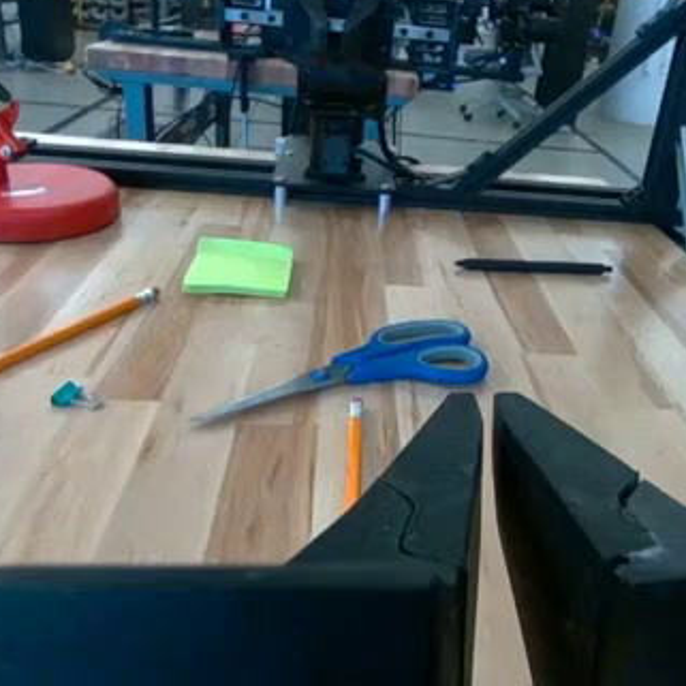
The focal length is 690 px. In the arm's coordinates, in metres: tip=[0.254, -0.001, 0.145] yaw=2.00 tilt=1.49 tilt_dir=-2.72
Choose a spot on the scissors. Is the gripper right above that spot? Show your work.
Scissors: pixel (417, 351)
Where the gripper would land: below the image
Offset right in the image ≈ -0.006 m
Offset up in the image ≈ 0.305 m
Image right, in the arm's axes = (cos(yaw), sin(yaw)) = (cos(2.00), sin(2.00)) = (-0.416, 0.909)
Image up, in the arm's axes = (-sin(yaw), cos(yaw)) = (-0.909, -0.416)
Move = offset right × image right + offset up × image up = -0.006 × (-0.416, 0.909) + 0.305 × (-0.909, -0.416) = (-0.275, -0.132) m
Target = tip + move = (0.254, -0.001) + (-0.275, -0.132) = (-0.021, -0.133) m
Distance to move = √((-0.275)² + (-0.132)²) = 0.305 m
Lined up (within 0.02 m)? 0.305 ≥ 0.02, so no
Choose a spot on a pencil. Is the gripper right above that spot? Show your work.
Pencil: pixel (122, 308)
Where the gripper would land: below the image
Offset right in the image ≈ -0.209 m
Offset up in the image ≈ 0.334 m
Image right, in the arm's axes = (cos(yaw), sin(yaw)) = (cos(2.00), sin(2.00)) = (-0.416, 0.909)
Image up, in the arm's axes = (-sin(yaw), cos(yaw)) = (-0.909, -0.416)
Move = offset right × image right + offset up × image up = -0.209 × (-0.416, 0.909) + 0.334 × (-0.909, -0.416) = (-0.217, -0.329) m
Target = tip + move = (0.254, -0.001) + (-0.217, -0.329) = (0.037, -0.330) m
Distance to move = √((-0.217)² + (-0.329)²) = 0.394 m
Lined up (within 0.02 m)? 0.394 ≥ 0.02, so no
